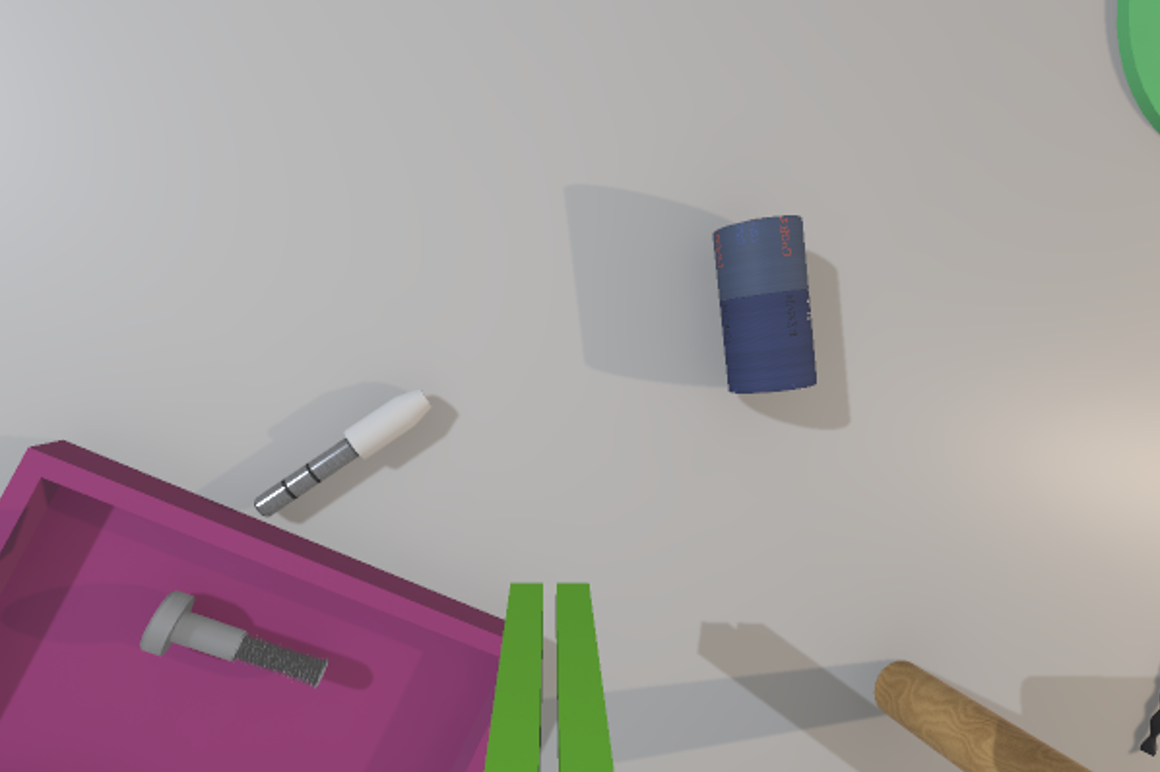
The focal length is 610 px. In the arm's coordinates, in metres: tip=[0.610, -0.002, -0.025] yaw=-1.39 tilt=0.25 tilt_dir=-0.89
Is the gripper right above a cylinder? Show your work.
Cylinder: at (1007, 761)
Going straight down, the gripper lands at: (508, 530)
Gap right in the picture ≈ 0.133 m
Gap up in the picture ≈ -0.060 m
Picture right, in the arm's axes = (cos(yaw), sin(yaw)) = (cos(-1.39), sin(-1.39)) = (0.180, -0.984)
Picture up, in the arm's axes = (-sin(yaw), cos(yaw)) = (0.984, 0.180)
Move = gap right × picture right + gap up × picture up = 0.133 × (0.180, -0.984) + (-0.060) × (0.984, 0.180) = (-0.035, -0.142) m
Goal = tip + move = (0.610, -0.002) + (-0.035, -0.142) = (0.575, -0.144) m
Length of the move = √((-0.035)² + (-0.142)²) = 0.146 m
Lined up (within 0.02 m)? 0.146 ≥ 0.02, so no
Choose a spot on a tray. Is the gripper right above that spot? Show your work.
Tray: at (189, 722)
Going straight down, the gripper lands at: (508, 530)
Gap right in the picture ≈ -0.088 m
Gap up in the picture ≈ -0.047 m
Picture right, in the arm's axes = (cos(yaw), sin(yaw)) = (cos(-1.39), sin(-1.39)) = (0.180, -0.984)
Picture up, in the arm's axes = (-sin(yaw), cos(yaw)) = (0.984, 0.180)
Move = gap right × picture right + gap up × picture up = -0.088 × (0.180, -0.984) + (-0.047) × (0.984, 0.180) = (-0.062, 0.078) m
Goal = tip + move = (0.610, -0.002) + (-0.062, 0.078) = (0.548, 0.076) m
Length of the move = √((-0.062)² + 0.078²) = 0.100 m
Lined up (within 0.02 m)? 0.100 ≥ 0.02, so no
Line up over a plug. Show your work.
Plug: at (348, 450)
Going straight down, the gripper lands at: (508, 530)
Gap right in the picture ≈ -0.046 m
Gap up in the picture ≈ 0.027 m
Picture right, in the arm's axes = (cos(yaw), sin(yaw)) = (cos(-1.39), sin(-1.39)) = (0.180, -0.984)
Picture up, in the arm's axes = (-sin(yaw), cos(yaw)) = (0.984, 0.180)
Move = gap right × picture right + gap up × picture up = -0.046 × (0.180, -0.984) + 0.027 × (0.984, 0.180) = (0.018, 0.050) m
Goal = tip + move = (0.610, -0.002) + (0.018, 0.050) = (0.628, 0.048) m
Length of the move = √(0.018² + 0.050²) = 0.053 m
Already lined up (within 0.02 m)? 0.053 ≥ 0.02, so no
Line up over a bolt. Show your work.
Bolt: at (224, 641)
Going straight down, the gripper lands at: (508, 530)
Gap right in the picture ≈ -0.076 m
Gap up in the picture ≈ -0.021 m
Picture right, in the arm's axes = (cos(yaw), sin(yaw)) = (cos(-1.39), sin(-1.39)) = (0.180, -0.984)
Picture up, in the arm's axes = (-sin(yaw), cos(yaw)) = (0.984, 0.180)
Move = gap right × picture right + gap up × picture up = -0.076 × (0.180, -0.984) + (-0.021) × (0.984, 0.180) = (-0.034, 0.071) m
Goal = tip + move = (0.610, -0.002) + (-0.034, 0.071) = (0.576, 0.069) m
Length of the move = √((-0.034)² + 0.071²) = 0.079 m
Already lined up (within 0.02 m)? 0.079 ≥ 0.02, so no
